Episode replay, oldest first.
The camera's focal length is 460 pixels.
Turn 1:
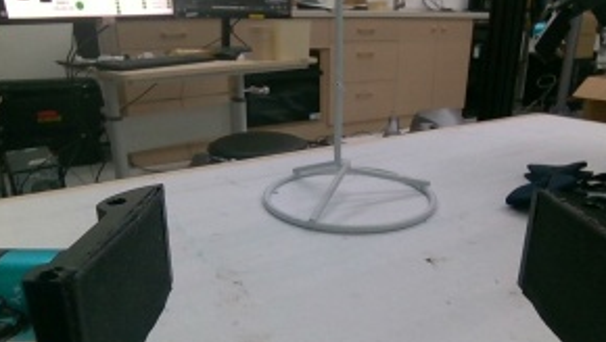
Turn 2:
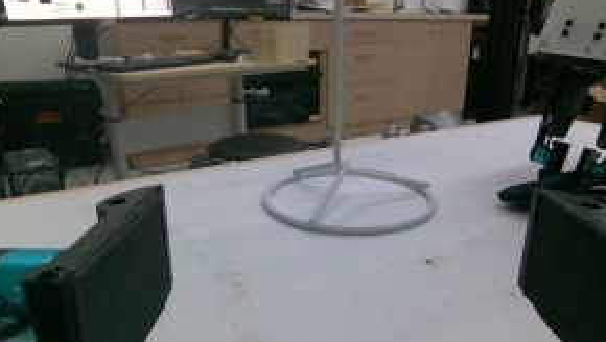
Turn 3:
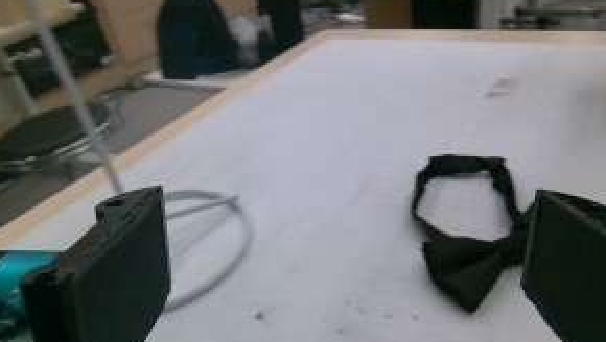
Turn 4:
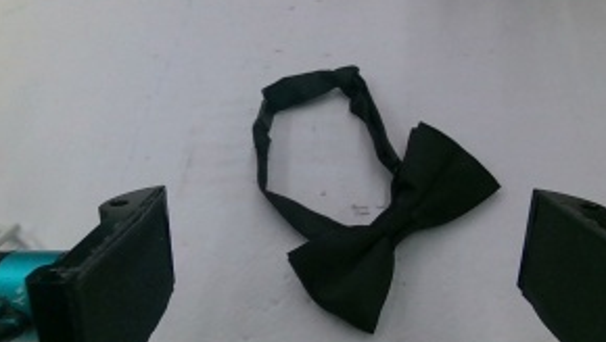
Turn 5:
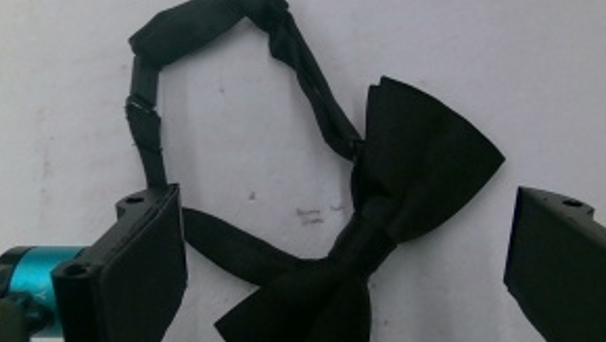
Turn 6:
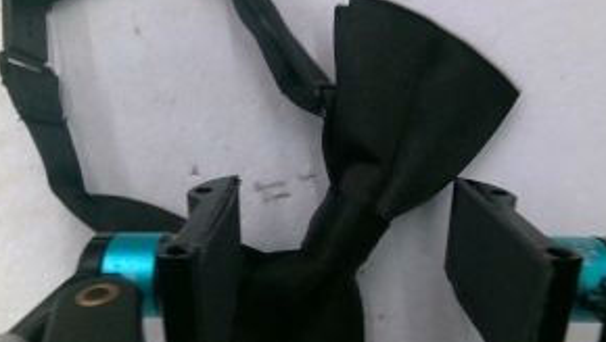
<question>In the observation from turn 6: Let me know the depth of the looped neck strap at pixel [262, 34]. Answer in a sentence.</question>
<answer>The z-distance from the camera to the looped neck strap at pixel [262, 34] is 0.11 m.</answer>
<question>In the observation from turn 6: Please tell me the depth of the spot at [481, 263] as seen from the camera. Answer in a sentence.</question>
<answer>The distance from the camera to the spot at [481, 263] is 0.08 m.</answer>
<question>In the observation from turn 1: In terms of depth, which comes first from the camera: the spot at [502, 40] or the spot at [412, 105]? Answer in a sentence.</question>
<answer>Of the spot at [502, 40] and the spot at [412, 105], nearest the camera position is the spot at [502, 40].</answer>
